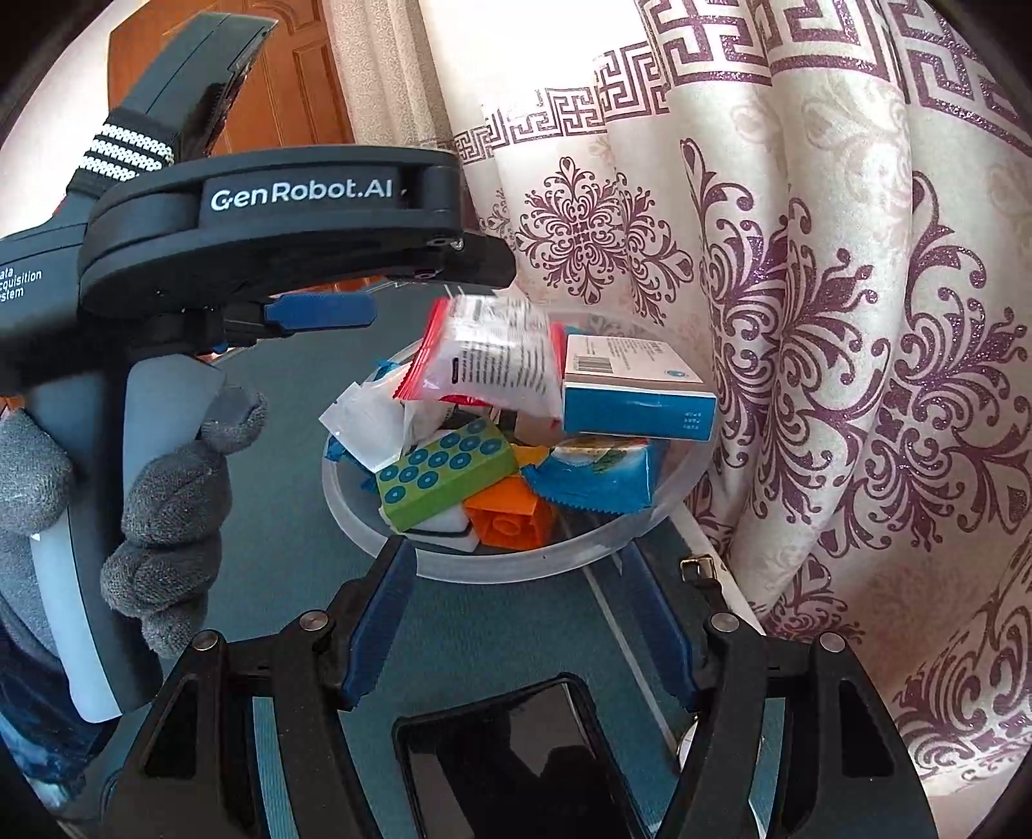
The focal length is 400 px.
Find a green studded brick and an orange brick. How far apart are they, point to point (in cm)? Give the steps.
Green studded brick: at (446, 472), depth ≈ 16.3 cm
Orange brick: at (510, 523), depth ≈ 16.9 cm
Gap in the image plane ≈ 3.5 cm
Depth gap = 16.9 - 16.3 = 0.6 cm
Total distance = √(gap in the image plane² + depth gap²) = √(3.5² + 0.6²) = 3.6 cm
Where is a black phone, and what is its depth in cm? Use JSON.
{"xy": [516, 762], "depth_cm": 10.3}
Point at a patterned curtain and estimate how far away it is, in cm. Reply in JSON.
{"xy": [839, 323], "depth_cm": 7.5}
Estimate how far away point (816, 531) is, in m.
0.12
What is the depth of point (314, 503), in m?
0.23
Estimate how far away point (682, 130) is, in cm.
10.0
